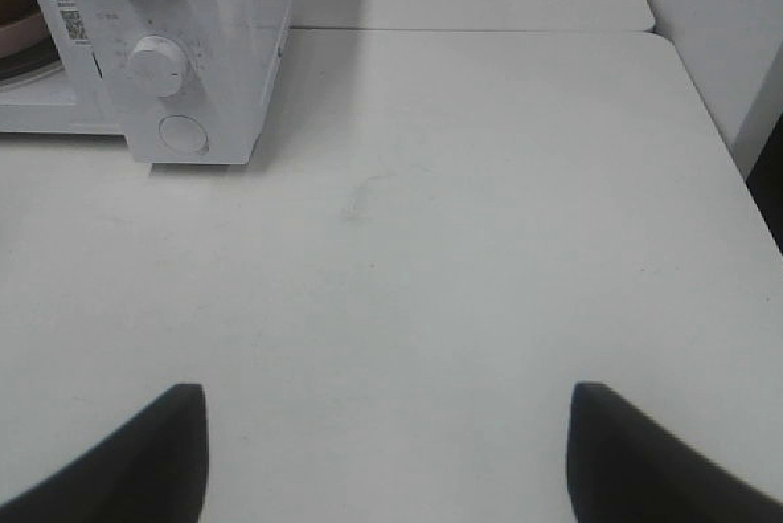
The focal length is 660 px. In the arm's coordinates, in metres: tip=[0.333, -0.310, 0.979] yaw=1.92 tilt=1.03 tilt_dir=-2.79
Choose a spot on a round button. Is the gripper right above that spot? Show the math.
Round button: at (181, 133)
Going straight down, the gripper lands: below the image
Offset right in the image: about -0.150 m
Offset up in the image: about 0.338 m
Image right, in the arm's axes = (cos(yaw), sin(yaw)) = (cos(1.92), sin(1.92)) = (-0.342, 0.940)
Image up, in the arm's axes = (-sin(yaw), cos(yaw)) = (-0.940, -0.342)
Move = offset right * image right + offset up * image up = -0.150 * (-0.342, 0.940) + 0.338 * (-0.940, -0.342) = (-0.266, -0.257) m
Target = tip + move = (0.333, -0.310) + (-0.266, -0.257) = (0.067, -0.567) m
Length of the move = sqrt((-0.266)^2 + (-0.257)^2) = 0.370 m
Lined up (within 0.02 m)? 0.370 >= 0.02, so no
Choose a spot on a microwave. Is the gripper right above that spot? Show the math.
Microwave: at (158, 56)
Going straight down, the gripper lands: below the image
Offset right in the image: about -0.147 m
Offset up in the image: about 0.328 m
Image right, in the arm's axes = (cos(yaw), sin(yaw)) = (cos(1.92), sin(1.92)) = (-0.342, 0.940)
Image up, in the arm's axes = (-sin(yaw), cos(yaw)) = (-0.940, -0.342)
Move = offset right * image right + offset up * image up = -0.147 * (-0.342, 0.940) + 0.328 * (-0.940, -0.342) = (-0.258, -0.250) m
Target = tip + move = (0.333, -0.310) + (-0.258, -0.250) = (0.075, -0.560) m
Length of the move = sqrt((-0.258)^2 + (-0.250)^2) = 0.359 m
Lined up (within 0.02 m)? 0.359 >= 0.02, so no
